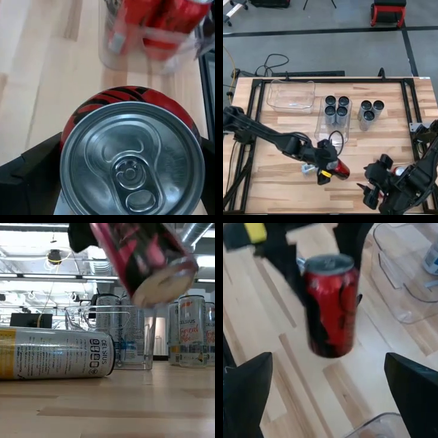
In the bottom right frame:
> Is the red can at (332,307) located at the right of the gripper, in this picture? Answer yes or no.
Yes
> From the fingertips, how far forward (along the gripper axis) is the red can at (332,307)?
Around 0.120 m to go.
